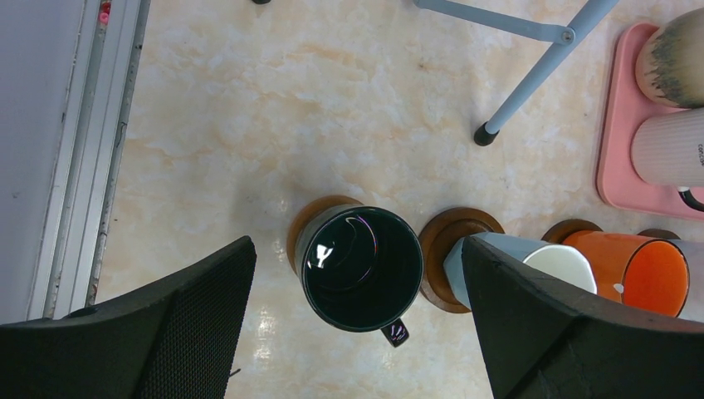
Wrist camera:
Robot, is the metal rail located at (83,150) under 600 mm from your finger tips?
yes
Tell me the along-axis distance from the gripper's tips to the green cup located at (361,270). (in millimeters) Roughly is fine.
around 82 mm
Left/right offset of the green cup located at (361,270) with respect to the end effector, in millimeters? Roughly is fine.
right by 3 mm
